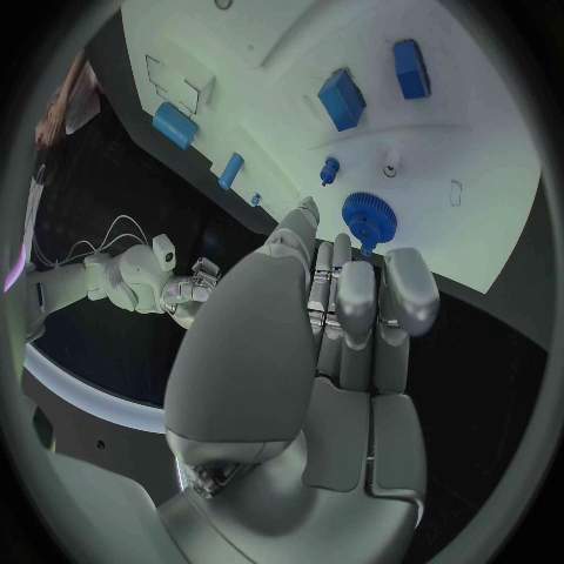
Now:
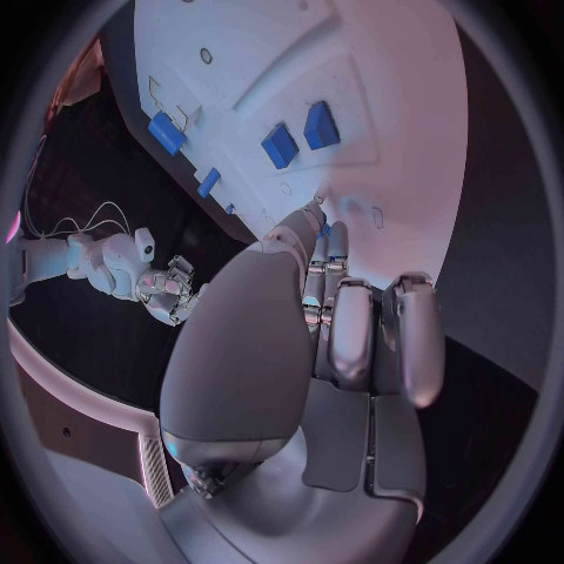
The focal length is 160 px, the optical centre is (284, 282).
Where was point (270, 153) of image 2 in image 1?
[331, 108]
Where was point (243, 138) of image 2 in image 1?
[277, 101]
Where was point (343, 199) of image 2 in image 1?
[416, 171]
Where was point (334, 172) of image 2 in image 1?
[408, 136]
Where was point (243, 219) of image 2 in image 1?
[270, 209]
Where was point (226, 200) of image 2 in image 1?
[250, 190]
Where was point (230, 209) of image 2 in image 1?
[256, 200]
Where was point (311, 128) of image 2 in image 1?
[411, 68]
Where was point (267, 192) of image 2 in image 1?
[306, 171]
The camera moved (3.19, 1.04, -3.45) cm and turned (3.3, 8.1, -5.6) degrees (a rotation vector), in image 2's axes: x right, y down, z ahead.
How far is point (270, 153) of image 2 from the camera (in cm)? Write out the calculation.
In image 1: (331, 108)
Lens distortion: too large to triangulate
Estimated depth ≈ 10.1 cm
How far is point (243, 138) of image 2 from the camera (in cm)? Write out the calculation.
In image 1: (277, 101)
Lens distortion: too large to triangulate
Estimated depth ≈ 12.9 cm
